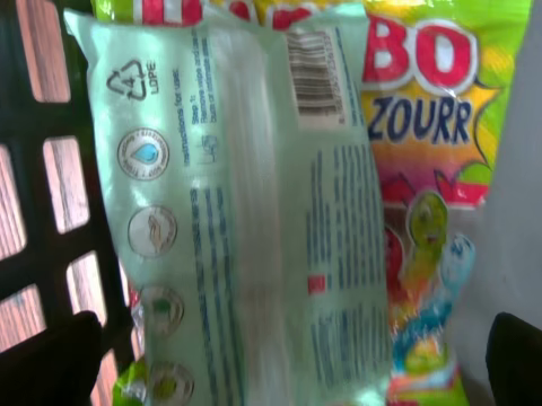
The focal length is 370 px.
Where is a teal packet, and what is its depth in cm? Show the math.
Position in the image: (242, 199)
Opposite edges: (107, 216), (379, 195)
Size in pixels = sqrt((379 - 107)^2 + (216 - 195)^2) = 273 px
True size: about 7.4 cm
Depth = focal length * true size / size in pixels = 370 * 7.4 / 273 = 10.0 cm
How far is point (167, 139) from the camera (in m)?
0.09
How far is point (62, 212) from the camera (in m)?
0.10
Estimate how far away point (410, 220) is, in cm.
11.8
